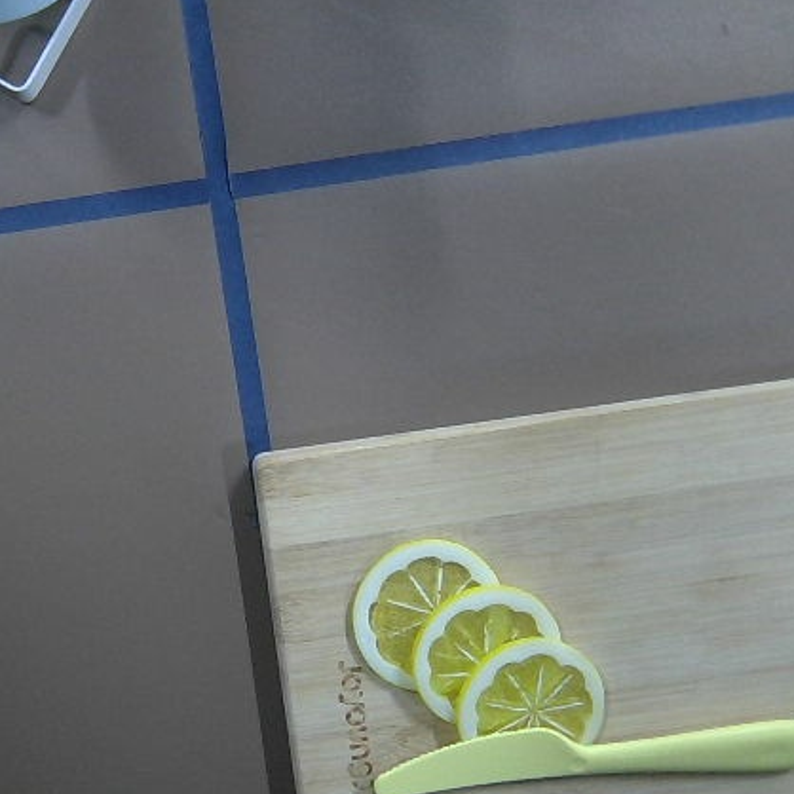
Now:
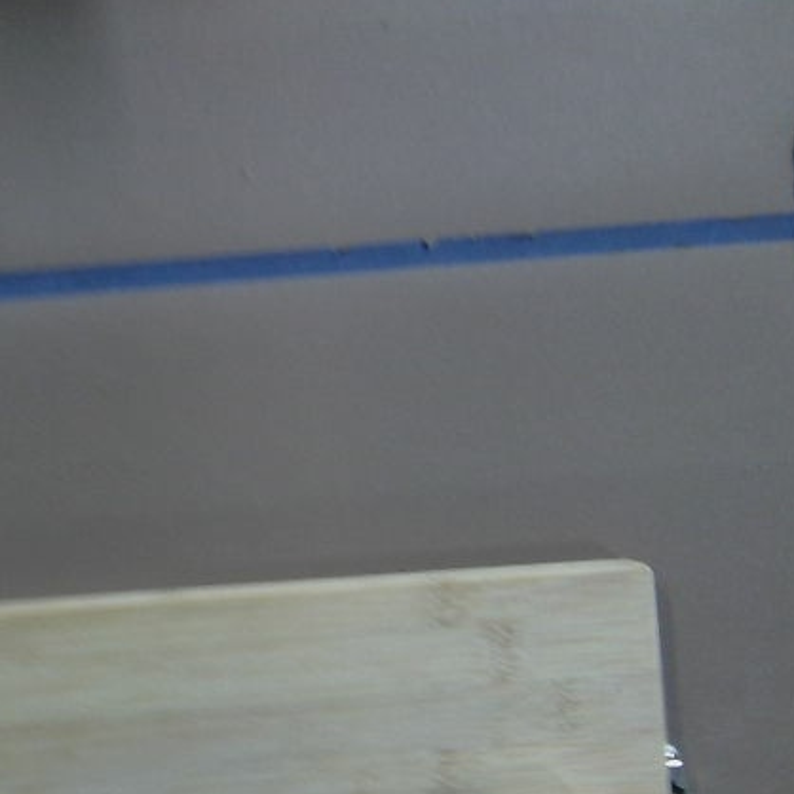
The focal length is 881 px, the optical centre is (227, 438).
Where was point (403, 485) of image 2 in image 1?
out of view
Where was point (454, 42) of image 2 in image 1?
out of view
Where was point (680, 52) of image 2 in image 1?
out of view
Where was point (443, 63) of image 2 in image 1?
out of view
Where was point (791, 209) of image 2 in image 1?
out of view
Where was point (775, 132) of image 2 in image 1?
out of view
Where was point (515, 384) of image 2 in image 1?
out of view
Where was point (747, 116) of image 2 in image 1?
out of view
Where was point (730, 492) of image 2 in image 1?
out of view
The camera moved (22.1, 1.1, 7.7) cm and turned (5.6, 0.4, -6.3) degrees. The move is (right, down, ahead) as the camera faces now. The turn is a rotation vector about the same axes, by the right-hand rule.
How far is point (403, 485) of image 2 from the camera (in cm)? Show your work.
In image 1: out of view, so can't triangulate
Depth ~ 28.7 cm
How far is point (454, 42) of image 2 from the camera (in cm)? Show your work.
In image 1: out of view, so can't triangulate
Depth ~ 29.3 cm
